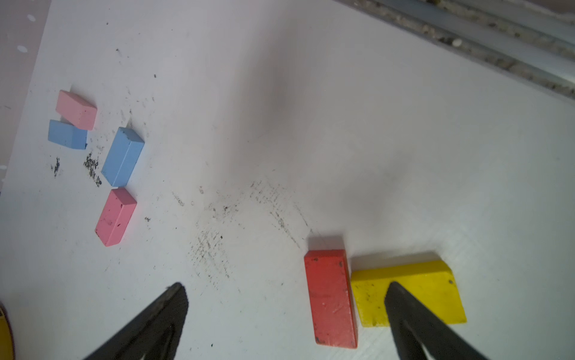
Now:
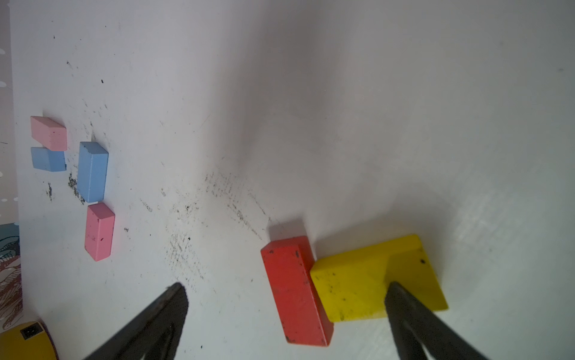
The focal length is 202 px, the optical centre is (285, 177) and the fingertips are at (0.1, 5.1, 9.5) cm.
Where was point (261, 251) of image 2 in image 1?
[305, 257]
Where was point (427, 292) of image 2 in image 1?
[451, 307]
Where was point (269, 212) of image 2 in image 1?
[312, 225]
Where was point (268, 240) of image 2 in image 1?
[306, 249]
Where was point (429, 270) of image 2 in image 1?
[455, 289]
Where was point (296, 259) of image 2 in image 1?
[339, 269]
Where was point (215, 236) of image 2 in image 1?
[251, 238]
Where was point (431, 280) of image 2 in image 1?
[456, 297]
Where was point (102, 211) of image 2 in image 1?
[125, 197]
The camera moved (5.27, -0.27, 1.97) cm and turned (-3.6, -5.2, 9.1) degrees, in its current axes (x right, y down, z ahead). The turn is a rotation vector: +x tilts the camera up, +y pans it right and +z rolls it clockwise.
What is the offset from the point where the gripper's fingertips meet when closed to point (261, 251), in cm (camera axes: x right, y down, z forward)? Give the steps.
Same point in image 1: (305, 257)
Lens distortion: small
Corrected for the turn = (305, 257) rotated by (3.6, 5.2, -9.1) degrees = (334, 238)
Parallax in x = 334 - 261 = 73 px
Pixels from centre = 334 - 285 = 49 px
Depth = (focal length * move right - pixels from centre * move ahead) / parallax = (202 * 5.27 - 49 * 1.97) / 73 = (1064.54 - 96.53) / 73 = 968.01 / 73 = 13.3 cm
Right of the camera ~ -1.6 cm
Down from the camera ~ 4.5 cm
Offset = (right, down, depth) - fingertips = (-1.6, 4.5, 13.3) - (0.1, 5.1, 9.5) = (-1.7, -0.6, 3.8) cm
Between the fingers? no
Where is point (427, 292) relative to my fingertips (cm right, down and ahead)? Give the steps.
Same point in image 1: (451, 307)
Lens distortion: small
Corrected for the turn = (451, 307) rotated by (3.6, 5.2, -9.1) degrees = (497, 270)
Parallax in x = 497 - 427 = 70 px
Pixels from centre = 497 - 285 = 212 px
Depth = (focal length * move right - pixels from centre * move ahead) / parallax = (202 * 5.27 - 212 * 1.97) / 70 = (1064.54 - 417.64) / 70 = 646.9 / 70 = 9.2 cm
Right of the camera ~ 6.5 cm
Down from the camera ~ 4.8 cm
Offset = (right, down, depth) - fingertips = (6.5, 4.8, 9.2) - (0.1, 5.1, 9.5) = (6.4, -0.3, -0.3) cm
Between the fingers? no
